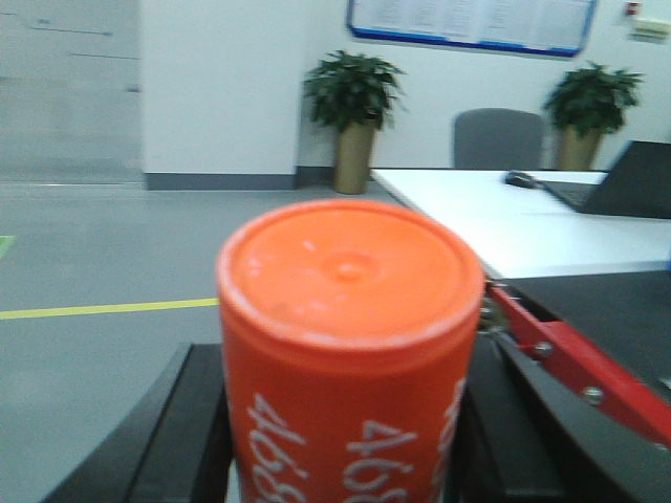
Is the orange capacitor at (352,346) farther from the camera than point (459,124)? no
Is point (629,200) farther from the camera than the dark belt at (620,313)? yes
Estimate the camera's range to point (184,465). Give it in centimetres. Roughly 7.7 cm.
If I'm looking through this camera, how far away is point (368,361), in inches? About 2.8 in.
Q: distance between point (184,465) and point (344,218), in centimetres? Roughly 4.9 cm in a straight line.
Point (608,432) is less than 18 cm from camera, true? yes
